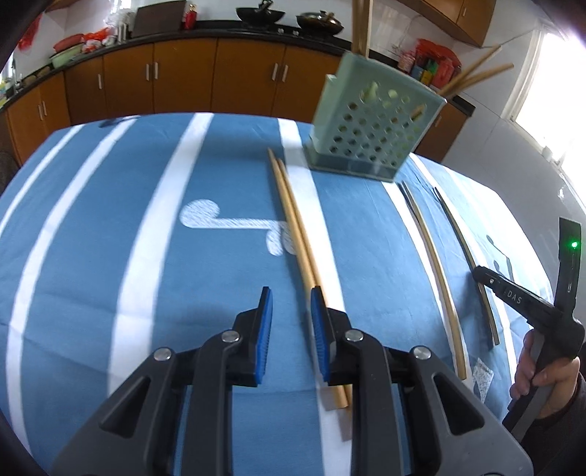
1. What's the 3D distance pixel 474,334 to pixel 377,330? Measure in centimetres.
13.4 centimetres
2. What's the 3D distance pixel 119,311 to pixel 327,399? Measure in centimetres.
14.7 centimetres
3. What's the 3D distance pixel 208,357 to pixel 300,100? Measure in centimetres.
143.2 centimetres
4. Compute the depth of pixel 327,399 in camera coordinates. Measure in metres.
0.112 metres
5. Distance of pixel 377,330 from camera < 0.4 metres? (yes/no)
yes
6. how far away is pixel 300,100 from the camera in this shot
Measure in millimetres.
1186 millimetres
